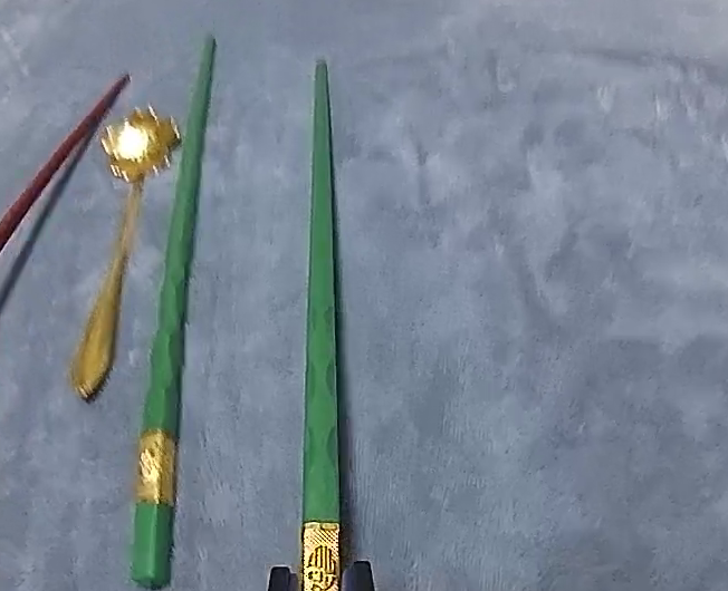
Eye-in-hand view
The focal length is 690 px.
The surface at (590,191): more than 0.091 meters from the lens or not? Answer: Yes
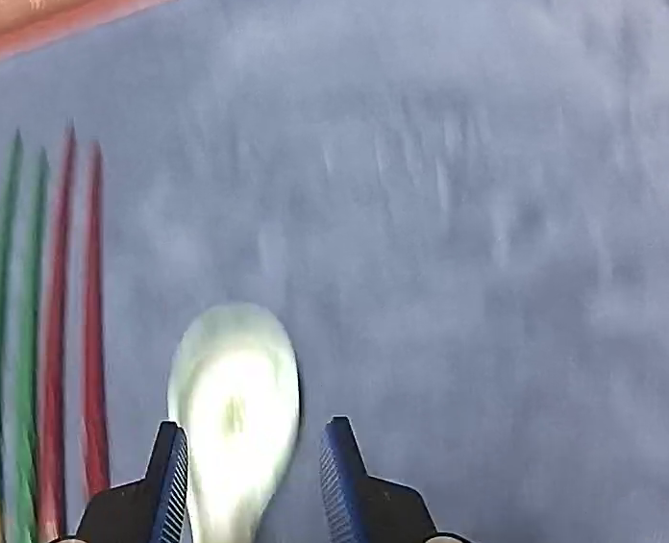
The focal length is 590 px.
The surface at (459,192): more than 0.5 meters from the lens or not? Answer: No
